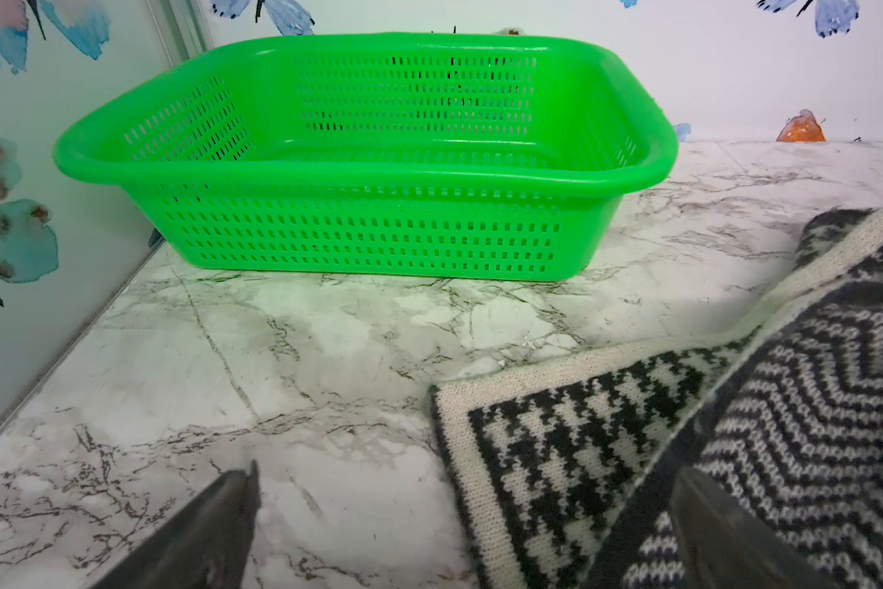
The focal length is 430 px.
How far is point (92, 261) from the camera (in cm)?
31.1
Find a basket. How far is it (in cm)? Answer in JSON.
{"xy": [367, 177], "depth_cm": 21.8}
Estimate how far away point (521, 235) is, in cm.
25.6
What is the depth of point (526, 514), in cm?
18.3
